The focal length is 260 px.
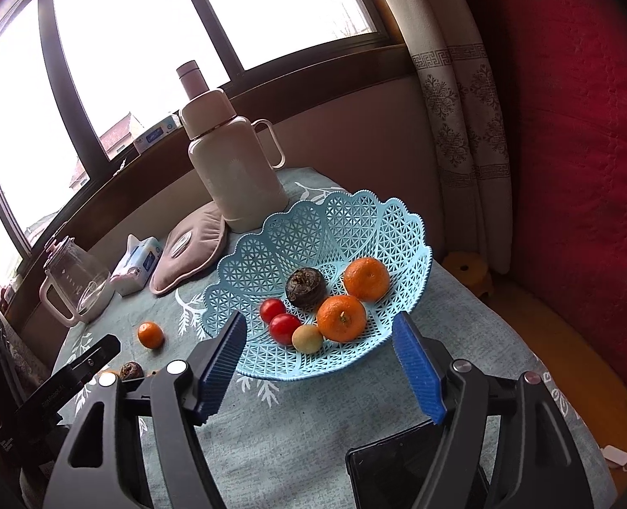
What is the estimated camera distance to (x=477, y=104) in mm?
562

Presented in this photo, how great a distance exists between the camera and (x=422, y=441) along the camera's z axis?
4.48 inches

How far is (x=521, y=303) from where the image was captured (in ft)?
2.519

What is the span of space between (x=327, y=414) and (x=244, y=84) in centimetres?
78.7

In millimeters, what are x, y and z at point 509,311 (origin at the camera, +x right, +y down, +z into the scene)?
(763, 229, 778)

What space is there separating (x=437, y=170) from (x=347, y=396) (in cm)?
90.4

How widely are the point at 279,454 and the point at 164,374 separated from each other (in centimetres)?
13.8

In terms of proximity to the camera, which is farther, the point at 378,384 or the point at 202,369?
the point at 378,384

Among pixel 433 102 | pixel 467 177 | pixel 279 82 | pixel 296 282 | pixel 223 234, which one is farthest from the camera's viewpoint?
pixel 467 177

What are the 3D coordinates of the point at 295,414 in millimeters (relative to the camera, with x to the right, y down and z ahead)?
(-15, 126, 175)

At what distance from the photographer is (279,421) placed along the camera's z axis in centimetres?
17.4

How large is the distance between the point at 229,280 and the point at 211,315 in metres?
0.054

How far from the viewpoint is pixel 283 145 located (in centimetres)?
64.4

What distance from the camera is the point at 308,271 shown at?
0.256 metres

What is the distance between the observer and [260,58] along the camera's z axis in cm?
60.6

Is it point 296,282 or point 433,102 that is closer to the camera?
point 296,282

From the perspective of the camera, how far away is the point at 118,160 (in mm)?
604

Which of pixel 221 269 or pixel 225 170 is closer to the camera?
pixel 221 269

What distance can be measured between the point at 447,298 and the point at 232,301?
0.688 feet

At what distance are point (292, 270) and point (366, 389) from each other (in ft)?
0.551

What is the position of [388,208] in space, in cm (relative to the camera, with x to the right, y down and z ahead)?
(7.5, -4.6, 24.7)

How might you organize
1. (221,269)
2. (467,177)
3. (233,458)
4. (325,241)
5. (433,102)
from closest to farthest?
(233,458) < (221,269) < (325,241) < (433,102) < (467,177)

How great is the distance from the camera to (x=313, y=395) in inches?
7.21
